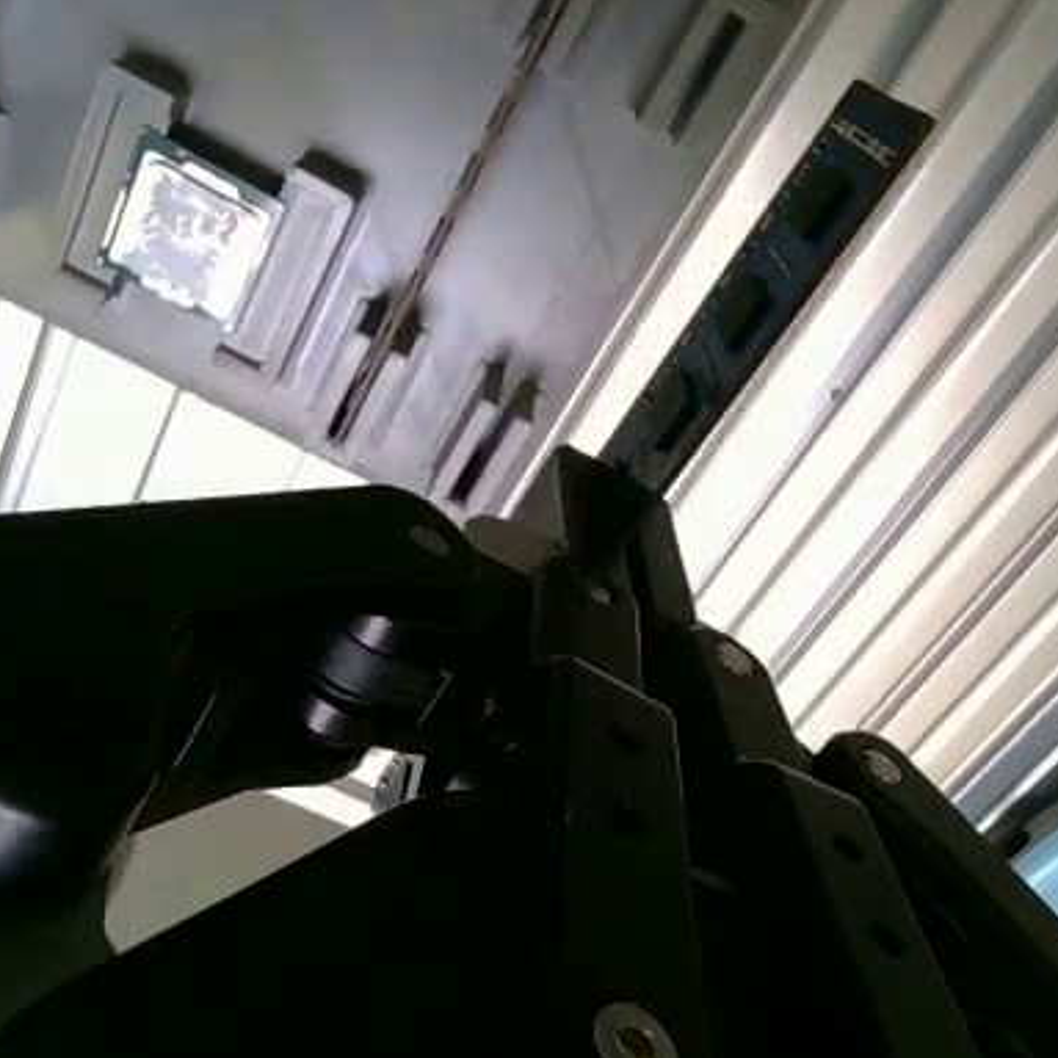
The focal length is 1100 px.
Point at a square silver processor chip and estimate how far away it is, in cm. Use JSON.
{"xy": [194, 227], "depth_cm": 26.7}
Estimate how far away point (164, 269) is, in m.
0.27
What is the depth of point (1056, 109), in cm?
26.4
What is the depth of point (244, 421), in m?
0.31
